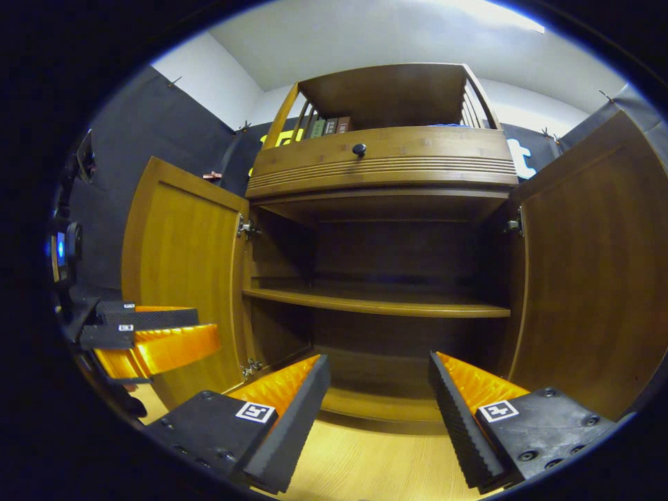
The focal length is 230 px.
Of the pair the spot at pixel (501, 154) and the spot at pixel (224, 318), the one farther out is the spot at pixel (224, 318).
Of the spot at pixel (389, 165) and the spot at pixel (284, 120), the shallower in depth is the spot at pixel (389, 165).
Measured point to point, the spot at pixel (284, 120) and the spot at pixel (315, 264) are 55.8 centimeters apart.
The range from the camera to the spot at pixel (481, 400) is 6.4 centimeters.
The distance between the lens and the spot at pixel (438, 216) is 51.7 centimeters.
